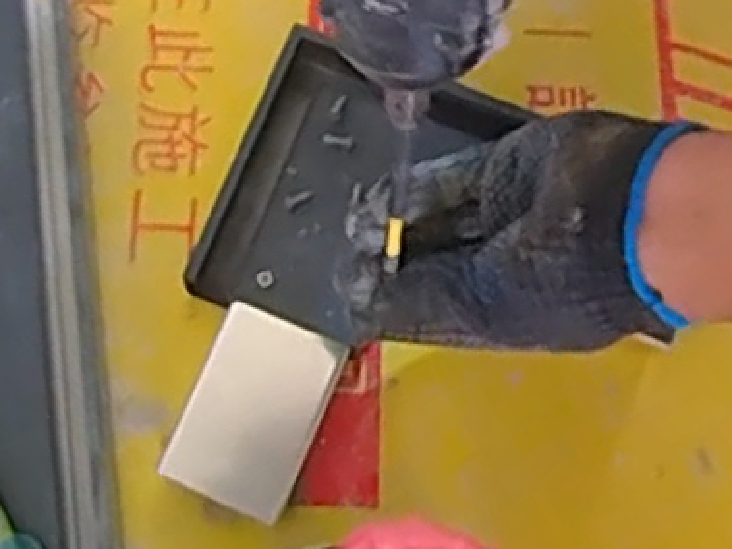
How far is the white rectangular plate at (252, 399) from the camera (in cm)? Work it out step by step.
Opposite edges: (293, 323), (214, 502)
Physical size ≈ 9.5 cm
Size in the image = √((293 − 214)² + (502 − 323)²) = 196 px
Focal length ≈ 1160 px
Distance = focal length × physical size ÷ size in the image = 1160 × 9.5 ÷ 196 = 56.2 cm
